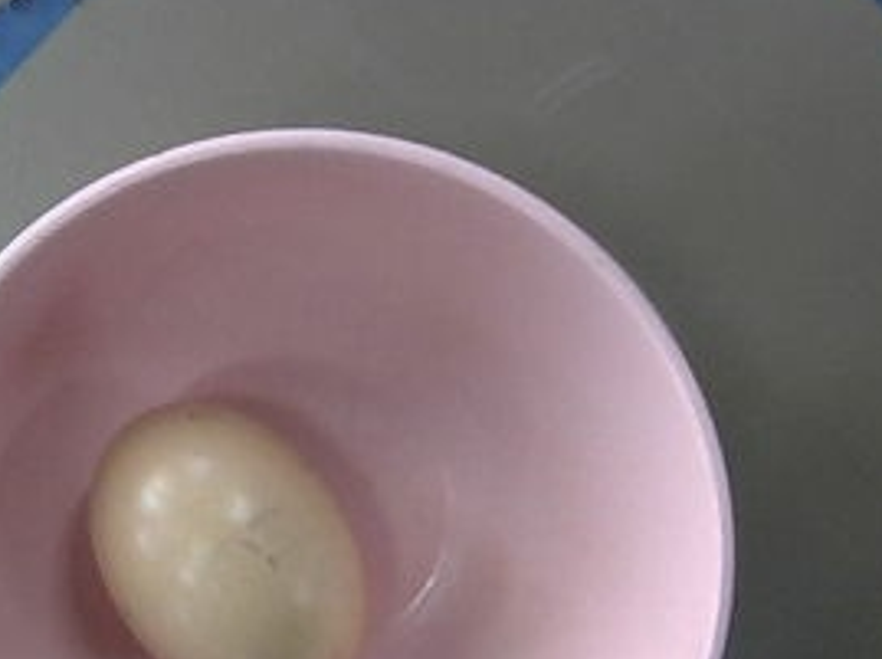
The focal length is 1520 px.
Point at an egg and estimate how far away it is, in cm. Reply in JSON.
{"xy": [227, 562], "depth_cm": 26.4}
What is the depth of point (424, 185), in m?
0.237
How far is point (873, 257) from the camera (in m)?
0.289
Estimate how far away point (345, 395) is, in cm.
28.4
